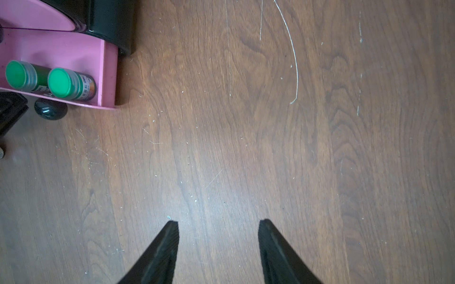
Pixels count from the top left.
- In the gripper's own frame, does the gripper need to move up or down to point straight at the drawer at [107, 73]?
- up
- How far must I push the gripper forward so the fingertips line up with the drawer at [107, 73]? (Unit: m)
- 0.147 metres
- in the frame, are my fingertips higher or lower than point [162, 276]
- higher
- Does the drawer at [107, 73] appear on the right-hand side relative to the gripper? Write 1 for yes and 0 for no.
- 0
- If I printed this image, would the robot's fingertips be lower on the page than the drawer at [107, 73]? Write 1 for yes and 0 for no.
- 1
